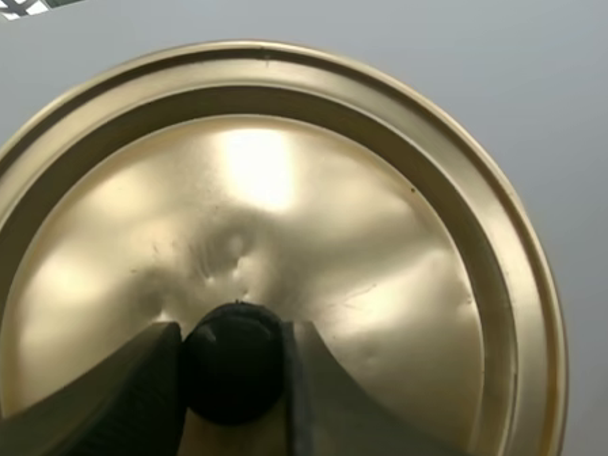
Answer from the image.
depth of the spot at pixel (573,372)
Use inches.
19.1 in
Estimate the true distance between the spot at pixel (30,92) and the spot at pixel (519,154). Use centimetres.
38.4 cm
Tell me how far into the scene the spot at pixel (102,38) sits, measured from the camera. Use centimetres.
36.6 cm
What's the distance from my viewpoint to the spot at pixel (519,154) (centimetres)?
44.6 cm
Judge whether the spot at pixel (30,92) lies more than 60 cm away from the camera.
no
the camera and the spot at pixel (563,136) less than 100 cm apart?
yes
